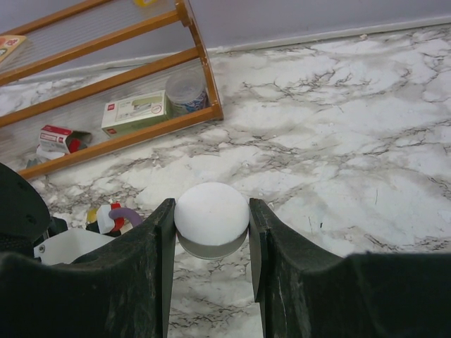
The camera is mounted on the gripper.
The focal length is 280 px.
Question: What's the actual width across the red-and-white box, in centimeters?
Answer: It measures about 3.8 centimeters.

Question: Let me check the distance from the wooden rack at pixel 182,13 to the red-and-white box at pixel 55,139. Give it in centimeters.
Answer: My estimate is 29.3 centimeters.

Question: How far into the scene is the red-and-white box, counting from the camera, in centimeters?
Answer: Roughly 45.3 centimeters.

